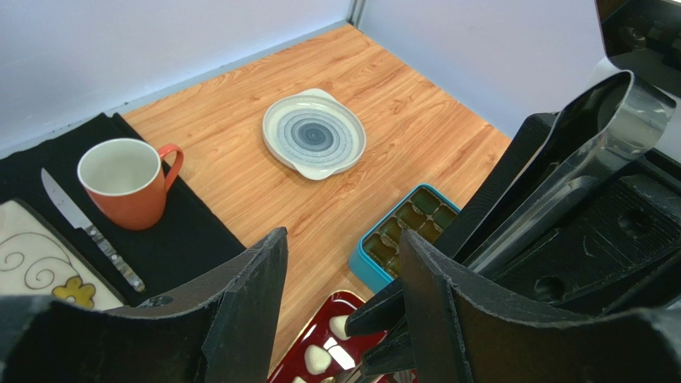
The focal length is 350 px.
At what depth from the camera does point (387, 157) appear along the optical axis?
0.658 meters

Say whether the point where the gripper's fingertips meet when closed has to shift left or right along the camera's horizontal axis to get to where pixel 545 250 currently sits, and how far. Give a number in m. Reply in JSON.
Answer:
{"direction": "right", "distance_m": 0.067}

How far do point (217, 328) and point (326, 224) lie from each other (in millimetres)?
475

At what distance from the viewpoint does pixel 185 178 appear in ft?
1.726

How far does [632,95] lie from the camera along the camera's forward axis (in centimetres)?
9.9

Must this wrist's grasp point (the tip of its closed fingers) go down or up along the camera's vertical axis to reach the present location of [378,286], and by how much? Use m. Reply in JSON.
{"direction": "down", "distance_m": 0.108}

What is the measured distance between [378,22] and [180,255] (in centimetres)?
76.1

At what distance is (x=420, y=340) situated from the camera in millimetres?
110

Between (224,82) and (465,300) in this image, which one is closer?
(465,300)

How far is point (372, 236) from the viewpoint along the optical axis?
490 millimetres

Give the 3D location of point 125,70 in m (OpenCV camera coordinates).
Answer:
(-0.364, -0.206, 0.567)

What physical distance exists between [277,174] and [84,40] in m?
0.335

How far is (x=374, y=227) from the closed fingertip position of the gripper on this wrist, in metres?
0.344

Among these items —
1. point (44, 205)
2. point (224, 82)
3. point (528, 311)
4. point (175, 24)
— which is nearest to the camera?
point (528, 311)

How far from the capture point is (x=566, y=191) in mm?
111

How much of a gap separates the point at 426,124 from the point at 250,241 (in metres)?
0.456

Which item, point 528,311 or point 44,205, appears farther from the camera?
point 44,205

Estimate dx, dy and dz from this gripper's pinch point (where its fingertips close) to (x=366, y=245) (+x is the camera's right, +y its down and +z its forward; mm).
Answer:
(30, 52, 336)

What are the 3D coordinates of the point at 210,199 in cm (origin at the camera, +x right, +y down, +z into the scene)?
(-20.2, 0.7, 51.6)

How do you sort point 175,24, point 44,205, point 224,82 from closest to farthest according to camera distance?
point 44,205
point 175,24
point 224,82

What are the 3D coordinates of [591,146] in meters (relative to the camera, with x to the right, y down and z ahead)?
(0.079, -0.015, 0.109)

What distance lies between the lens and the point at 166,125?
571mm

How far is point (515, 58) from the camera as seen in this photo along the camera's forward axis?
0.744m

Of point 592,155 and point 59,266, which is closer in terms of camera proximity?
point 592,155

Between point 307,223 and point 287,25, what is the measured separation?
1.659 ft

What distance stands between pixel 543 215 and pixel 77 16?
61.3 centimetres

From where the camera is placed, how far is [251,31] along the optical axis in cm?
72.0
